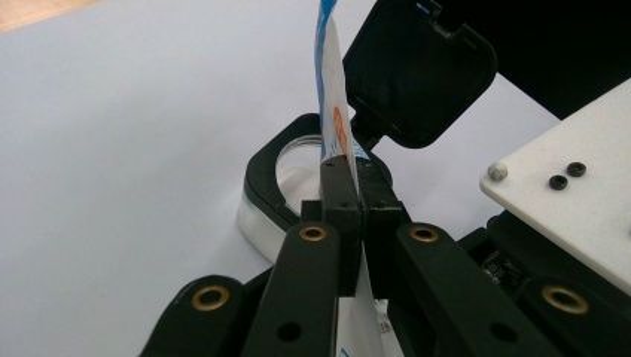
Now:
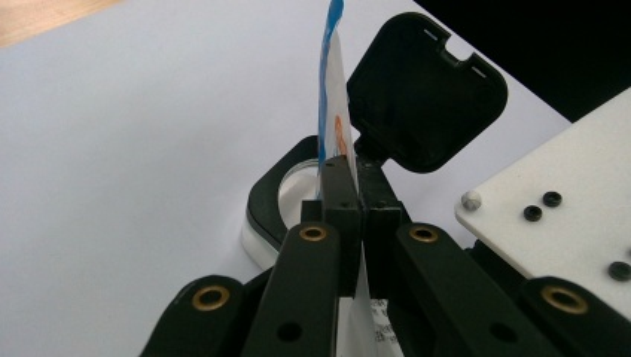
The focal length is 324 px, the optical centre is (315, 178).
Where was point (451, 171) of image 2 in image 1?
[445, 160]
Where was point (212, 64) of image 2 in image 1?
[208, 55]
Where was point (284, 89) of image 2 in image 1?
[280, 80]
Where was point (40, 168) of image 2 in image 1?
[36, 151]
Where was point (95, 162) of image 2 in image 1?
[92, 146]
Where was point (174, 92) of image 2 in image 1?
[171, 81]
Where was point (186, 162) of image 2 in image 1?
[183, 148]
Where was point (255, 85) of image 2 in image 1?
[251, 75]
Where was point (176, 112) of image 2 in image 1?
[173, 99]
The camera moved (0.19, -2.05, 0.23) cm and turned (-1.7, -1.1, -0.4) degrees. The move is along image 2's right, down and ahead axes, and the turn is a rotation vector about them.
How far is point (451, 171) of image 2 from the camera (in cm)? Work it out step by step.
Same point in image 1: (445, 160)
Lens distortion: small
Corrected for the turn = (445, 160) rotated by (1.7, 1.1, 0.4) degrees = (453, 151)
Parallax in y = 151 − 171 = -20 px
Pixels from centre = 151 − 178 = -27 px
Depth = (focal length × move down − pixels from centre × move ahead) / parallax = (324 × (-2.05) − (-27) × 0.23) / (-20) = (-664.2 − (-6.21)) / (-20) = -657.99 / (-20) = 32.9 cm
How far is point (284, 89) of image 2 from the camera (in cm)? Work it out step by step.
Same point in image 1: (280, 80)
Lens distortion: small
Corrected for the turn = (280, 80) rotated by (1.7, 1.1, 0.4) degrees = (287, 69)
Parallax in y = 69 − 89 = -20 px
Pixels from centre = 69 − 178 = -109 px
Depth = (focal length × move down − pixels from centre × move ahead) / parallax = (324 × (-2.05) − (-109) × 0.23) / (-20) = (-664.2 − (-25.07)) / (-20) = -639.13 / (-20) = 32.0 cm
